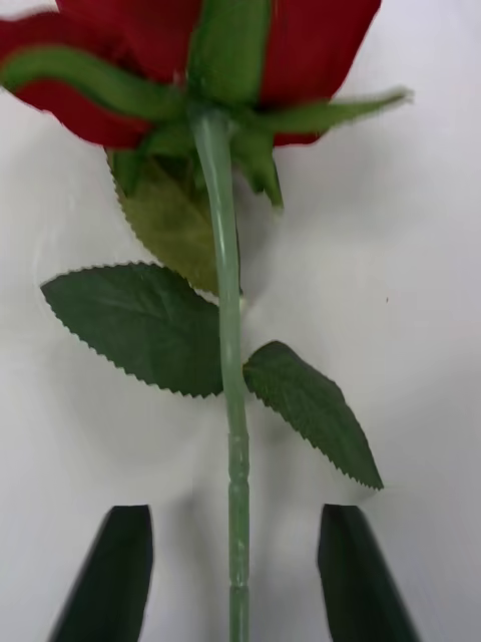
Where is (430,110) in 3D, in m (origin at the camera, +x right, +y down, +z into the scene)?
(0.071, -0.078, 0.144)

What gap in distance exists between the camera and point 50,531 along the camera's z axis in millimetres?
120

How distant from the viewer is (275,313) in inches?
5.18

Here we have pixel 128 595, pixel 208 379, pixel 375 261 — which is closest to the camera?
pixel 128 595

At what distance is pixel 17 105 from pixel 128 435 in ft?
0.388

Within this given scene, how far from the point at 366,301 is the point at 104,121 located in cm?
9.5

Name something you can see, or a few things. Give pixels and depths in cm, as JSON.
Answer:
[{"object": "green stem", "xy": [233, 421], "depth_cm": 11.7}]

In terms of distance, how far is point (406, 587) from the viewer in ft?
0.411

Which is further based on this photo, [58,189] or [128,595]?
[58,189]

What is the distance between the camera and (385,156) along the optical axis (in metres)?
0.140

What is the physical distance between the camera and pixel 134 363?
0.336ft

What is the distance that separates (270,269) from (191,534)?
89 mm

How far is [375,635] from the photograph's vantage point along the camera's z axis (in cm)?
7.2

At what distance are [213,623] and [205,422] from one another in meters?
0.061

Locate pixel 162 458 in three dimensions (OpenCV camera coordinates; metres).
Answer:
(-0.024, 0.044, 0.124)

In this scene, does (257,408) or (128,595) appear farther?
(257,408)

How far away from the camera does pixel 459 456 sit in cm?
13.1

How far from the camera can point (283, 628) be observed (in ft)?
0.399
